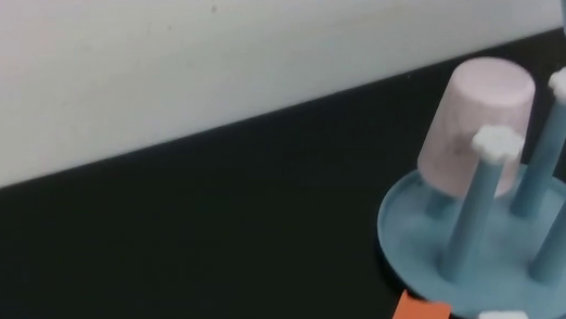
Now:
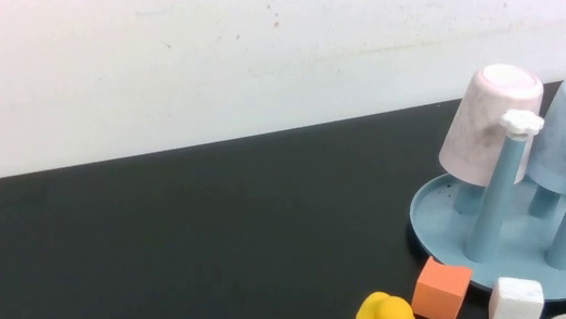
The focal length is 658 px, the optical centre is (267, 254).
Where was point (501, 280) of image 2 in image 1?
[483, 316]
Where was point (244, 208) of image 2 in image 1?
[194, 231]
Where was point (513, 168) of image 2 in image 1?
[490, 189]
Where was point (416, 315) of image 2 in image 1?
out of view
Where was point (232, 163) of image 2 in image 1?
[179, 170]
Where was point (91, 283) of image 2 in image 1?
out of view
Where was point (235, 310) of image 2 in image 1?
out of view
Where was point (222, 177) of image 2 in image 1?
[168, 190]
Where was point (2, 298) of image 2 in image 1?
out of view
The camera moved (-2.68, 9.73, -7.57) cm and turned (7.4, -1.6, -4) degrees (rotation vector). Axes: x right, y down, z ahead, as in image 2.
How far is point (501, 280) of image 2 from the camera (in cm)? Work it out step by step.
Match in image 1: (483, 316)
Lens distortion: small
Without the rotation = (483, 316) rotated by (-7.4, 1.6, 4) degrees = (501, 420)
Parallax in y = 420 - 280 = 140 px
Pixels from centre = 420 - 254 = 166 px
Depth = (focal length * move down - pixels from centre * move ahead) / parallax = (658 * 9.73 - 166 * (-7.57)) / 140 = (6402.34 - (-1256.62)) / 140 = 7658.96 / 140 = 54.7 cm
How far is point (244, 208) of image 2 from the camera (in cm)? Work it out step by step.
Match in image 1: (194, 231)
Lens distortion: small
Without the rotation = (194, 231) rotated by (-7.4, 1.6, 4) degrees = (211, 312)
Parallax in y = 312 - 208 = 104 px
Pixels from centre = 312 - 254 = 58 px
Depth = (focal length * move down - pixels from centre * move ahead) / parallax = (658 * 9.73 - 58 * (-7.57)) / 104 = (6402.34 - (-439.06)) / 104 = 6841.4 / 104 = 65.8 cm
